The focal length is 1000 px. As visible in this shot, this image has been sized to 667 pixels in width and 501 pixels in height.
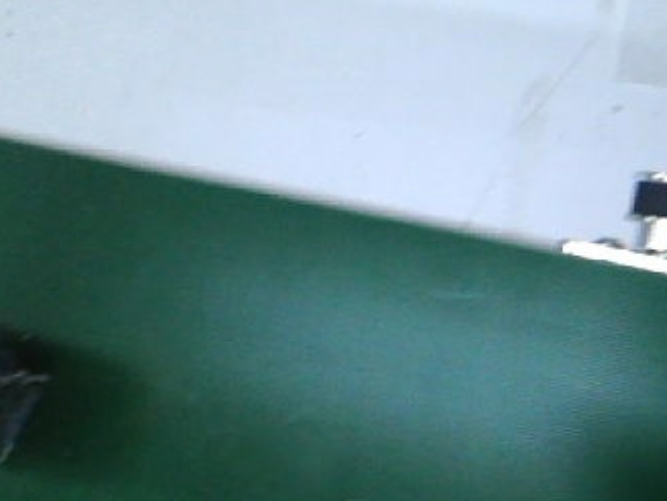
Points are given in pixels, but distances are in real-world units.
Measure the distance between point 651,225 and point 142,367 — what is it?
0.150m

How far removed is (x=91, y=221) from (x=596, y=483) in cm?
16.2

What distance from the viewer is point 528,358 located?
25.3cm

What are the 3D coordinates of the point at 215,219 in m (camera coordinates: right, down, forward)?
(-0.033, -0.008, 0.289)

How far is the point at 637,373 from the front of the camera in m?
0.243

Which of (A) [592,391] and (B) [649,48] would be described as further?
(B) [649,48]

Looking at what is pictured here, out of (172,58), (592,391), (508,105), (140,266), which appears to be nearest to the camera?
(592,391)

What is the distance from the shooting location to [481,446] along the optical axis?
0.843ft

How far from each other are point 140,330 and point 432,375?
0.088 meters

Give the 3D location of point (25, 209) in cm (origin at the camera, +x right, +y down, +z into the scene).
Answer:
(-9.0, -1.2, 31.3)

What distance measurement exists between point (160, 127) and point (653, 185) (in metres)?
0.187

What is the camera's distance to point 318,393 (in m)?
0.275

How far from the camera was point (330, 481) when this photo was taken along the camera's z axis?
0.272m

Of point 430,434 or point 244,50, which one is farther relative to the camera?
point 244,50

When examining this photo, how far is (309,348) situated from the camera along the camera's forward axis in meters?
0.276

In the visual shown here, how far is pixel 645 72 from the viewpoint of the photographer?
0.315 m

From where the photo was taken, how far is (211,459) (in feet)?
0.938

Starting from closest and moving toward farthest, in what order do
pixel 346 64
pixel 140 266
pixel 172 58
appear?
pixel 140 266 < pixel 346 64 < pixel 172 58

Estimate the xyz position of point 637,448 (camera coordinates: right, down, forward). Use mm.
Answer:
(75, 49, 242)

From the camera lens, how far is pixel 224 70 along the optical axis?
37.2 cm

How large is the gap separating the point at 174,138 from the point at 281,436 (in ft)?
0.465

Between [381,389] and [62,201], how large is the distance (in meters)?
0.112
